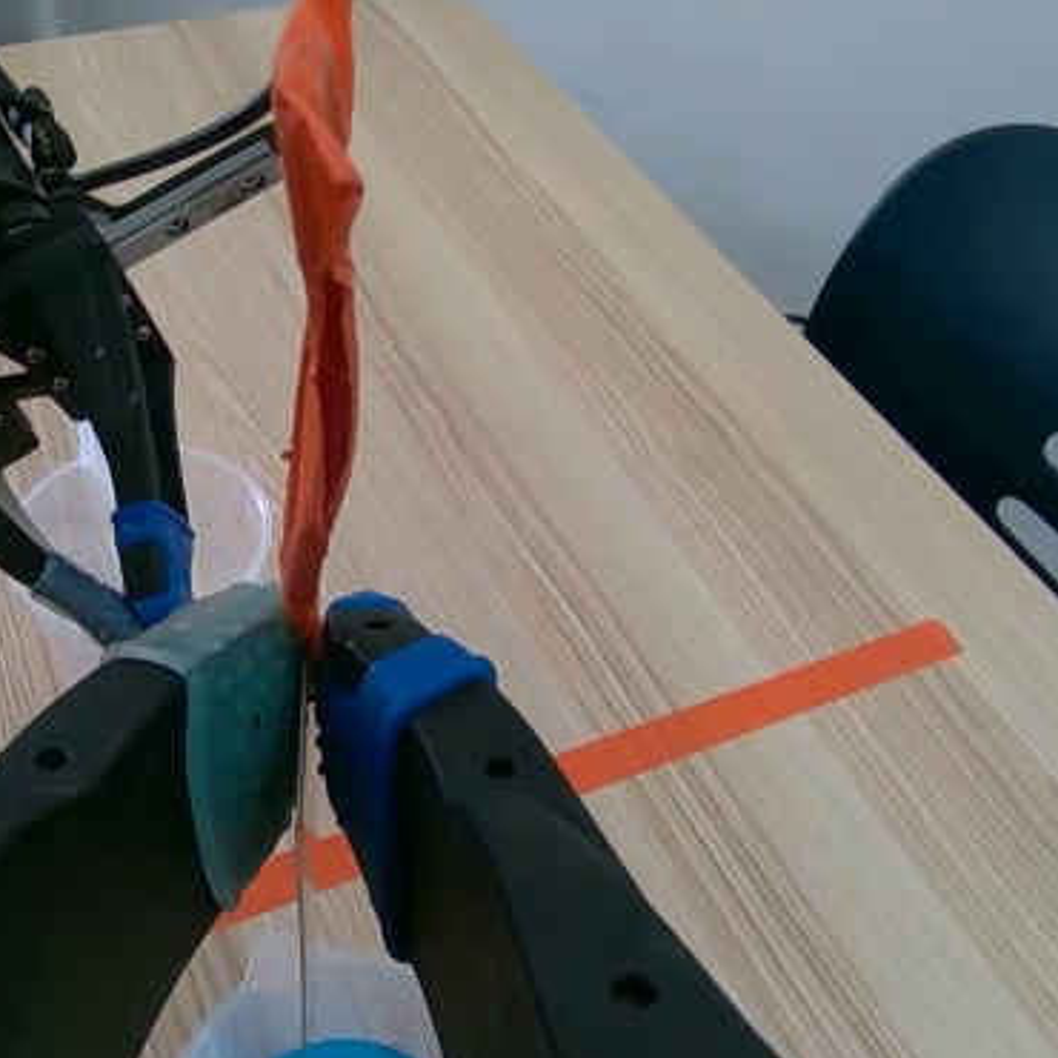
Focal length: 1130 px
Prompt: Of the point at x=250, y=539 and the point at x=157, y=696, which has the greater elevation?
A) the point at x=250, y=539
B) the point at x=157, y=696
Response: B

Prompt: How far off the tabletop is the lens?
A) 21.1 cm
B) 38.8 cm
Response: B

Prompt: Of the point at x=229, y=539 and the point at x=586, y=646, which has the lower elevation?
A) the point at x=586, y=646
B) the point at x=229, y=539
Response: A

